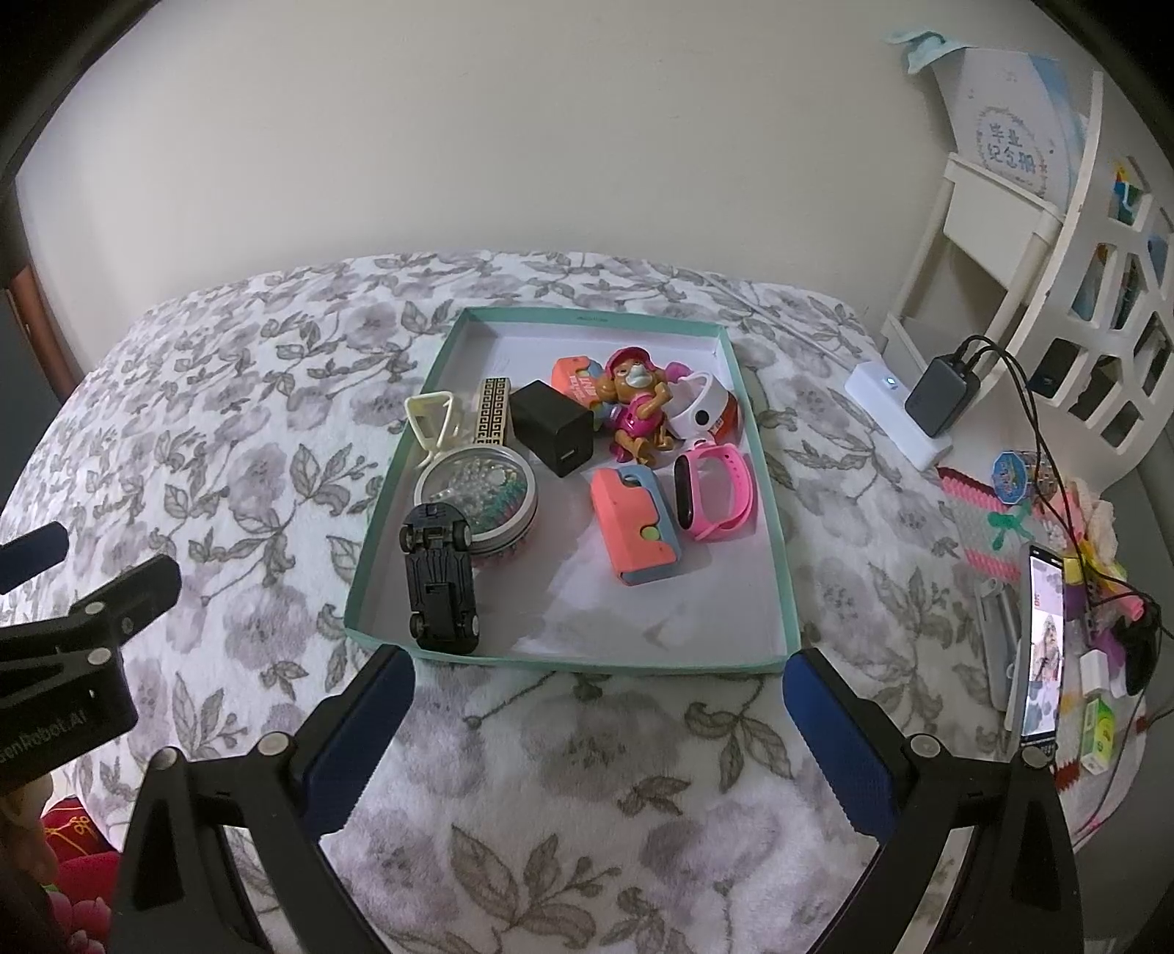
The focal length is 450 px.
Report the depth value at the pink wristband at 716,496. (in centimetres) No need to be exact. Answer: roughly 29 centimetres
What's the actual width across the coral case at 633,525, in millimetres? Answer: roughly 41 millimetres
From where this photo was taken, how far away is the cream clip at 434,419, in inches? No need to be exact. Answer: roughly 10 inches
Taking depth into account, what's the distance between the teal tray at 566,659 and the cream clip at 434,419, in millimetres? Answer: roughly 159 millimetres
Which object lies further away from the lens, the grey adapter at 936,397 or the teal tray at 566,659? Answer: the grey adapter
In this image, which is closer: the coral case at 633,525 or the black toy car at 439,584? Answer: the black toy car
